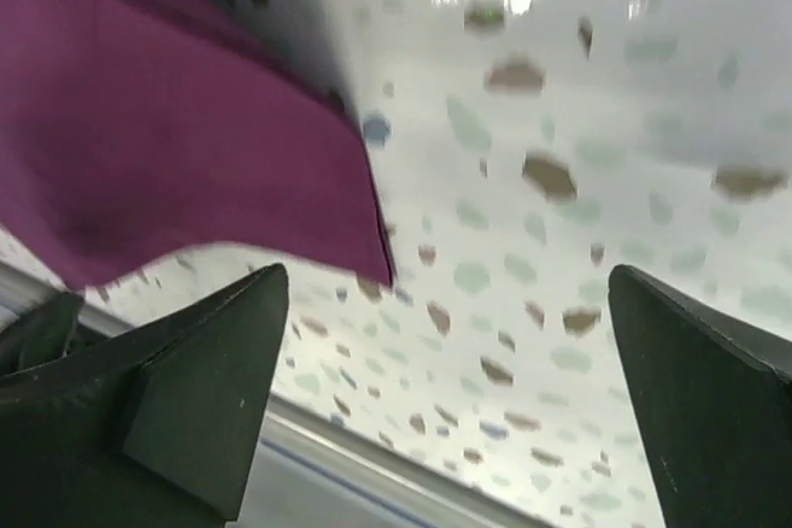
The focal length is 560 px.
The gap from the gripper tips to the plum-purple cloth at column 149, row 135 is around sixteen centimetres.
